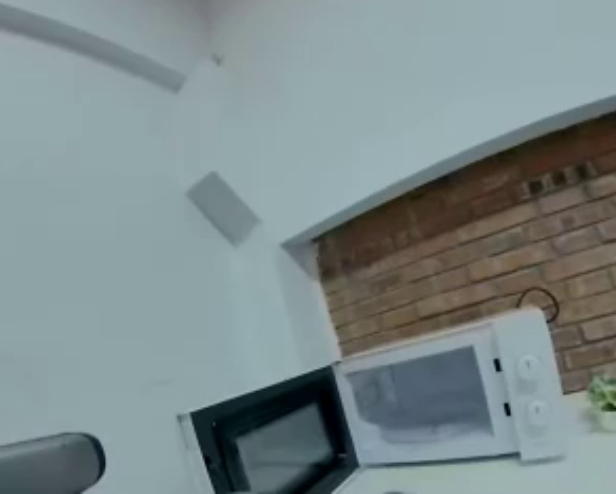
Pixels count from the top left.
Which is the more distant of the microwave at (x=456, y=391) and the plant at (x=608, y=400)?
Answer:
The microwave.
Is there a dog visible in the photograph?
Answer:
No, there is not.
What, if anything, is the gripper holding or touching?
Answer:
Nothing that can be seen.
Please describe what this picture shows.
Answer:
The picture shows a tilted view of a white microwave with its door open, standing on a pale surface in front of a brick wall section, with a small green plant to its right and plain white walls around it.
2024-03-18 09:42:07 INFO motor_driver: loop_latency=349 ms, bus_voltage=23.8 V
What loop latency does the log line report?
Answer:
The reported loop latency is 349 ms.
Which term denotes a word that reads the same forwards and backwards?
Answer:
A palindrome.
